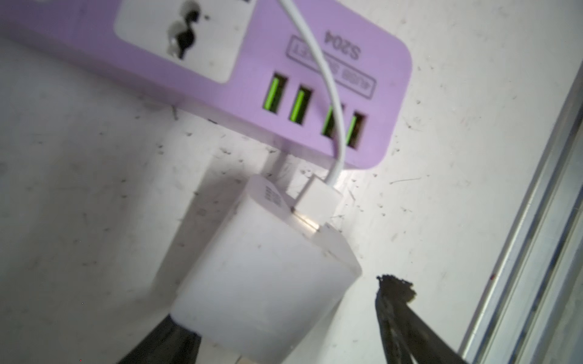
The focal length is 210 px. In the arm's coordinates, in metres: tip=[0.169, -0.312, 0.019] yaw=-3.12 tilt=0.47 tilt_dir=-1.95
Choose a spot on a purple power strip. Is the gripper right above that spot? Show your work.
Purple power strip: pixel (67, 28)
Going straight down, the gripper lands at: (288, 296)
Offset right in the picture ≈ -0.068 m
Offset up in the picture ≈ 0.091 m
Picture right, in the arm's axes = (cos(yaw), sin(yaw)) = (cos(-3.12), sin(-3.12)) = (-1.000, -0.022)
Picture up, in the arm's axes = (-sin(yaw), cos(yaw)) = (0.022, -1.000)
Move = offset right × picture right + offset up × picture up = -0.068 × (-1.000, -0.022) + 0.091 × (0.022, -1.000) = (0.070, -0.090) m
Goal = tip + move = (0.169, -0.312) + (0.070, -0.090) = (0.239, -0.402) m
Length of the move = √(0.070² + (-0.090)²) = 0.114 m
Lined up (within 0.02 m)? 0.114 ≥ 0.02, so no
